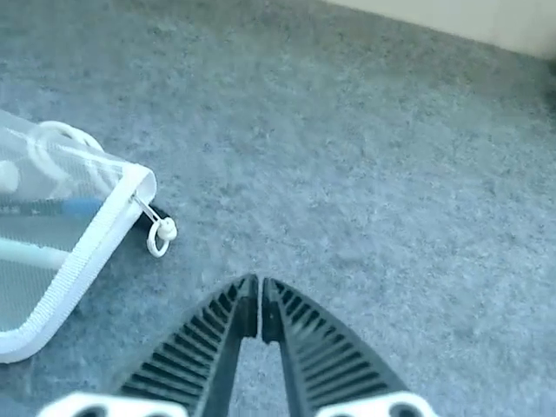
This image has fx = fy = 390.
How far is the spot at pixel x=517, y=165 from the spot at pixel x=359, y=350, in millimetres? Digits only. 323
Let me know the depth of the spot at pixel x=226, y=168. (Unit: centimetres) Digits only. 29
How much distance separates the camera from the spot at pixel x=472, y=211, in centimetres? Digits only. 31
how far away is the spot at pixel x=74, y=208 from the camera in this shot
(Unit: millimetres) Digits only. 247
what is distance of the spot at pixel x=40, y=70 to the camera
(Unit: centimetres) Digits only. 31
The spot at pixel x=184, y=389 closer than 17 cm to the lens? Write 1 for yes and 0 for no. 1
